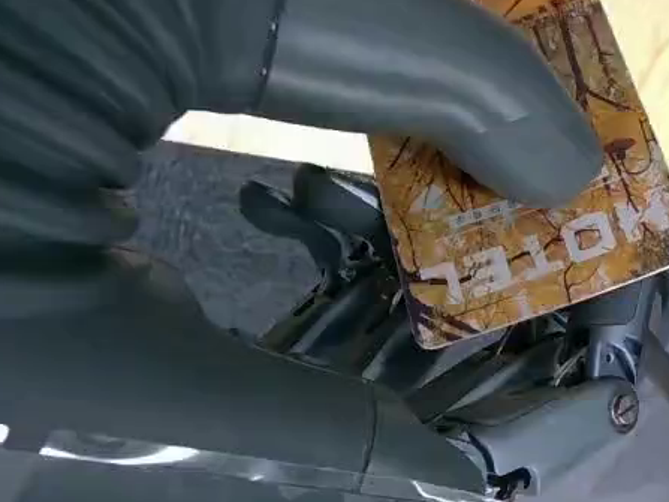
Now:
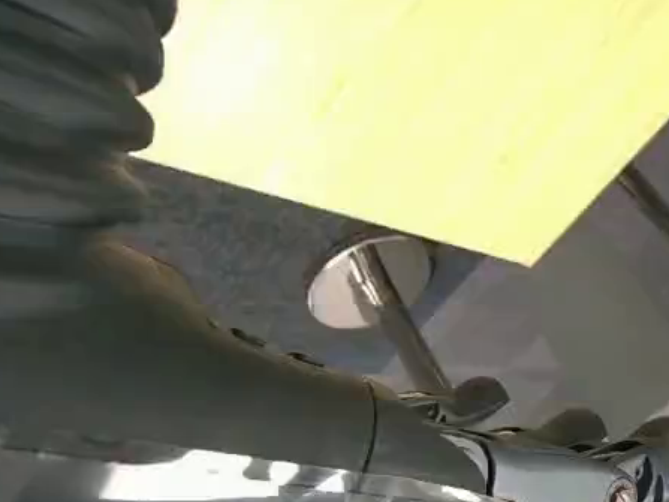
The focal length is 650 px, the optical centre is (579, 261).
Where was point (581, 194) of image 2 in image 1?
out of view
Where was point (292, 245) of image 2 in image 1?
hidden
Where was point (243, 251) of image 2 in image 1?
hidden
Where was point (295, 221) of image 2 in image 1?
hidden
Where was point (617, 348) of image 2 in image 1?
out of view
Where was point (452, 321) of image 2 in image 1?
out of view
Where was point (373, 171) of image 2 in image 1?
out of view
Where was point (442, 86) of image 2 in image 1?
out of view
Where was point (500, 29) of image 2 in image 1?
out of view
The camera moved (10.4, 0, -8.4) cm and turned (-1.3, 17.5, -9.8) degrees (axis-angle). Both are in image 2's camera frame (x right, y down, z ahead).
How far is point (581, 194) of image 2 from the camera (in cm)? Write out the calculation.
Match in image 1: out of view, so can't triangulate
Depth ~ 61.7 cm
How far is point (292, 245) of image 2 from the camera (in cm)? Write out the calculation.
Match in image 1: hidden, so can't triangulate
Depth ~ 147.8 cm
